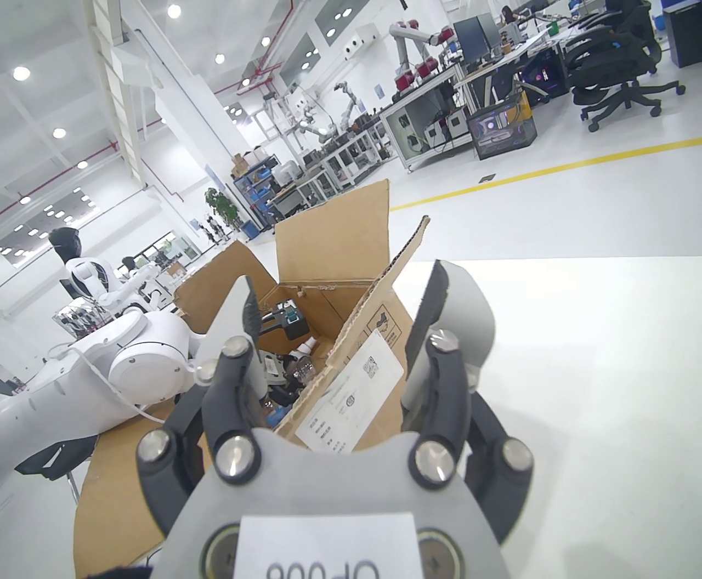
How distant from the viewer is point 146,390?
29.2 centimetres

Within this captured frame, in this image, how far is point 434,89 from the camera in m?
3.129

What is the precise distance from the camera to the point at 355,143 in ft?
17.035

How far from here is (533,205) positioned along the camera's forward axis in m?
1.545

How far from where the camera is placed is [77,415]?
29.1cm

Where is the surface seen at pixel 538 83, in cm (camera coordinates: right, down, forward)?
(242.7, -241.7, 284.5)

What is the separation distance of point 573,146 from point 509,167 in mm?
447

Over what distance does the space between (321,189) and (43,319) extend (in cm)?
649.4

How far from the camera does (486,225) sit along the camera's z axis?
5.487ft

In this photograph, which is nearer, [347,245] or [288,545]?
[288,545]

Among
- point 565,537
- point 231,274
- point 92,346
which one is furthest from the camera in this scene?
point 231,274

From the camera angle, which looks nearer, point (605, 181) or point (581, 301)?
point (581, 301)

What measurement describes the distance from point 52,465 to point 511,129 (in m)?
4.035

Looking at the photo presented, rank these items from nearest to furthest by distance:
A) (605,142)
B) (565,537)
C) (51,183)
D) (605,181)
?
1. (565,537)
2. (605,181)
3. (605,142)
4. (51,183)

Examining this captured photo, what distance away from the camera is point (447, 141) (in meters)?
3.040

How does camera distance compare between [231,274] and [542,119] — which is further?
[542,119]

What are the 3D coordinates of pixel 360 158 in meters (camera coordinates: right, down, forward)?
(0.464, -2.552, 5.245)

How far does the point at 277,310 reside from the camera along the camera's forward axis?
1.255 ft

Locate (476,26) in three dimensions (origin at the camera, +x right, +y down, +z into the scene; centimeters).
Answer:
(138.0, -254.6, 232.7)

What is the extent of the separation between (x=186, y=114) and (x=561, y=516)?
7361 millimetres

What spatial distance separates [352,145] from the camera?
520.2 centimetres

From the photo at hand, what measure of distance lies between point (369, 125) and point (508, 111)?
362.7 centimetres

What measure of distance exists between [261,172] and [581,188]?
19.952ft
